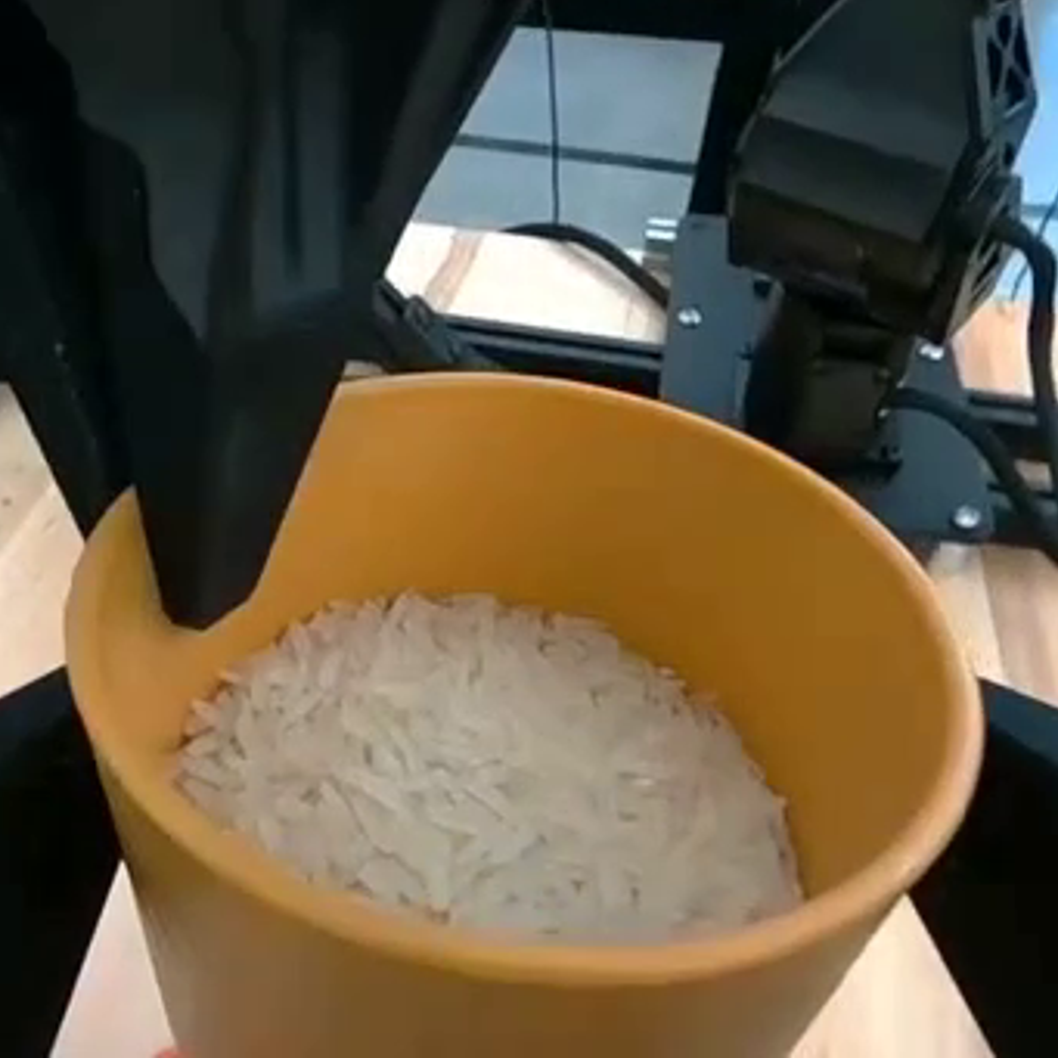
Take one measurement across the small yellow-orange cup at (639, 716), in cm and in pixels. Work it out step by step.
Real span ≈ 7.2 cm
Opposite edges: (82, 716), (978, 716)
Apparent span = 978 - 82 = 896 px
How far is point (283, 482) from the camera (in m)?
0.102
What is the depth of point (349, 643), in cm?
11.9
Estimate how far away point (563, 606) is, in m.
0.126
